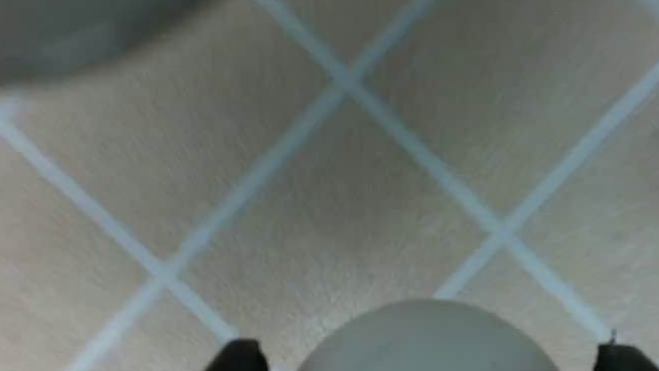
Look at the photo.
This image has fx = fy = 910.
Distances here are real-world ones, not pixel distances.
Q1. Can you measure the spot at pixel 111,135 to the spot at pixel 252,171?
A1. Around 2.6 cm

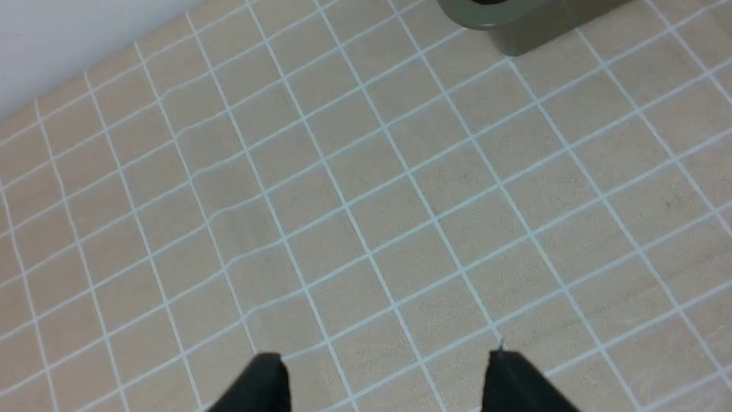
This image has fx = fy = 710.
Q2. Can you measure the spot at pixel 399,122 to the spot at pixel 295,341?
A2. Around 16.4 cm

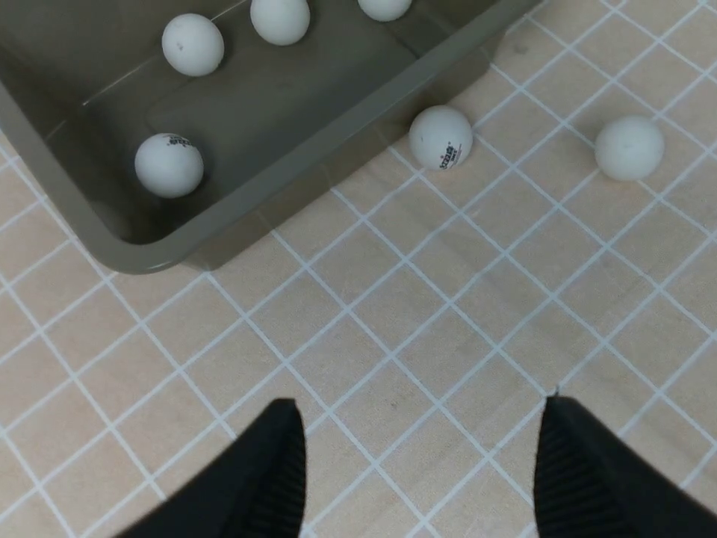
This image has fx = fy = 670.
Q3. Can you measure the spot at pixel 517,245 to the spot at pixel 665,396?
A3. Around 12.1 cm

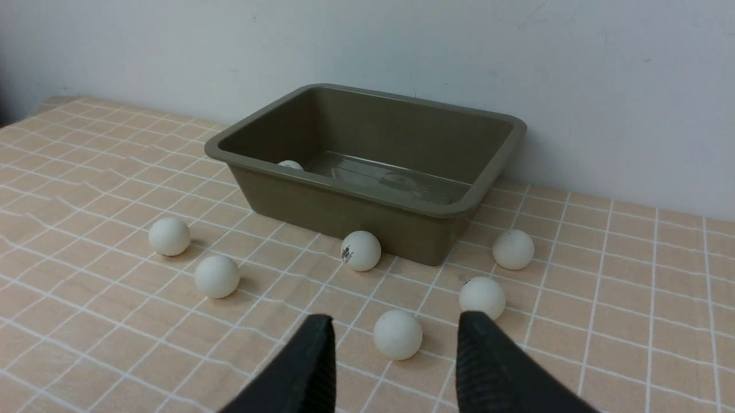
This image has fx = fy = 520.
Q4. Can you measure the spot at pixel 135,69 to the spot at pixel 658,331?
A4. Around 82.6 cm

